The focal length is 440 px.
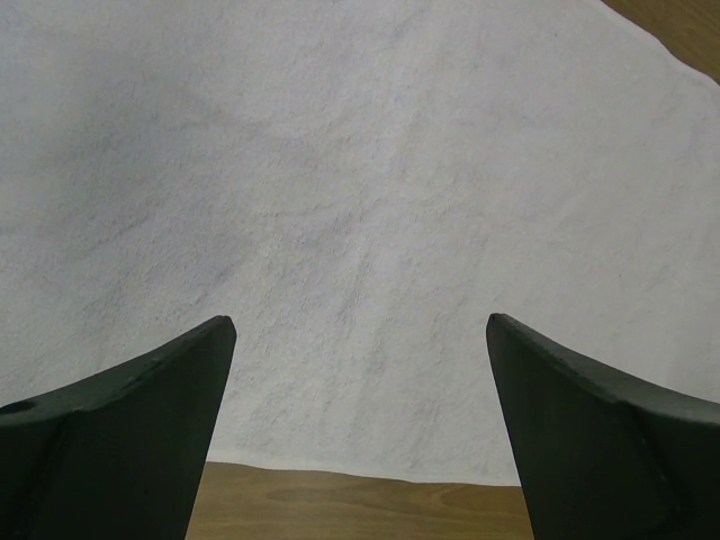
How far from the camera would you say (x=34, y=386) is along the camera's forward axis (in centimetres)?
22.9

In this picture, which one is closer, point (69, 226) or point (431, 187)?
point (69, 226)

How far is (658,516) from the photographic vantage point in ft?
0.220

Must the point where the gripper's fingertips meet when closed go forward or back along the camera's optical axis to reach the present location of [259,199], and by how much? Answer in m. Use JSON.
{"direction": "forward", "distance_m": 0.119}

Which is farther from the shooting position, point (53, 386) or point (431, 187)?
point (431, 187)

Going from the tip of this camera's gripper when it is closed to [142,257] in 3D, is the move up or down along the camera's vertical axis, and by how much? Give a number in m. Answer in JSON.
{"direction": "up", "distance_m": 0.022}

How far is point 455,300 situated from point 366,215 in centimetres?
9.5

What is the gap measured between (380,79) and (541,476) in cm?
26.1

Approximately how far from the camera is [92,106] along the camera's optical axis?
233 mm

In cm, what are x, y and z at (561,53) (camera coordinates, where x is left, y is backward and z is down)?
(-16.2, -35.4, -17.1)

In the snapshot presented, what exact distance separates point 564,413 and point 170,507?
0.300ft

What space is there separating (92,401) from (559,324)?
1.190ft

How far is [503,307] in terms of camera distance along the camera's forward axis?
345mm

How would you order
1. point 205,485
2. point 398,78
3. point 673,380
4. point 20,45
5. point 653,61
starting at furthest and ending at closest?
point 673,380
point 653,61
point 398,78
point 205,485
point 20,45

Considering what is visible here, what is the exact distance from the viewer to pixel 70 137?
0.230 metres

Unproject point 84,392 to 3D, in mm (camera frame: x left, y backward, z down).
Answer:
(53, -82, 24)

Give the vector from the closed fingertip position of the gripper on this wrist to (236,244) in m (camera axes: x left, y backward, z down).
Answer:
(0.074, -0.116, -0.030)

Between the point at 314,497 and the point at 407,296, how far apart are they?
15.1 centimetres

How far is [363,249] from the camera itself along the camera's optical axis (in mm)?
296

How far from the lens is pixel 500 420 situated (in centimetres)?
35.1

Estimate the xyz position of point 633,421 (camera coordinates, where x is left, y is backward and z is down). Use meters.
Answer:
(-0.043, -0.069, 0.025)

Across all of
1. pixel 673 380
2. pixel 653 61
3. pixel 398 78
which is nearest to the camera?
pixel 398 78

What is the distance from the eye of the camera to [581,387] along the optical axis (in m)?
0.085

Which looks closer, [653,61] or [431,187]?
[431,187]

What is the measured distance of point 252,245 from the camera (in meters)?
0.269

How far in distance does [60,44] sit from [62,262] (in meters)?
0.113

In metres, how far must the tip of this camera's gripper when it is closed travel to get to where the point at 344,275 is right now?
0.144
